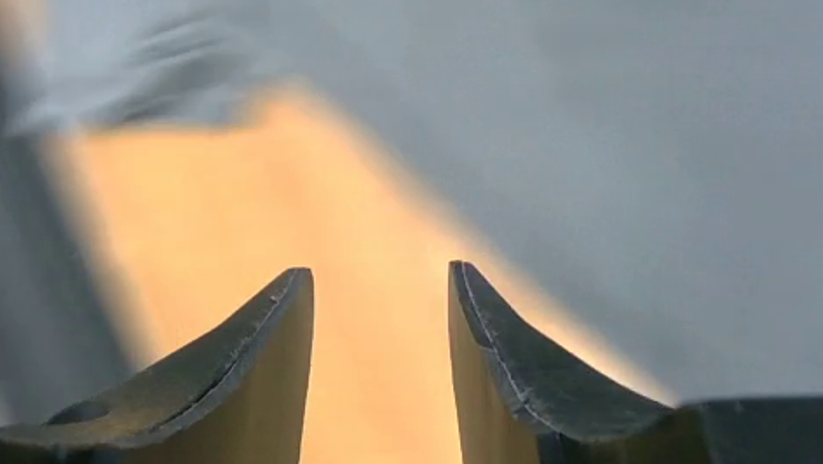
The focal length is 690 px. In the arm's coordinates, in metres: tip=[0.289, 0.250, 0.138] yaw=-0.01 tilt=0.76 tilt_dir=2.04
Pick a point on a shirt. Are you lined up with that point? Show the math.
Shirt: pixel (680, 28)
Spot straight below the gripper: (511, 183)
Gap right in the picture ≈ 0.053 m
Gap up in the picture ≈ 0.054 m
Picture right, in the arm's axes = (cos(yaw), sin(yaw)) = (cos(-0.01), sin(-0.01)) = (1.000, -0.010)
Picture up, in the arm's axes = (-sin(yaw), cos(yaw)) = (0.010, 1.000)
Move = gap right × picture right + gap up × picture up = 0.053 × (1.000, -0.010) + 0.054 × (0.010, 1.000) = (0.054, 0.053) m
Target = tip + move = (0.289, 0.250) + (0.054, 0.053) = (0.343, 0.303) m
Length of the move = √(0.054² + 0.053²) = 0.076 m
Lined up (within 0.02 m)? 0.076 ≥ 0.02, so no
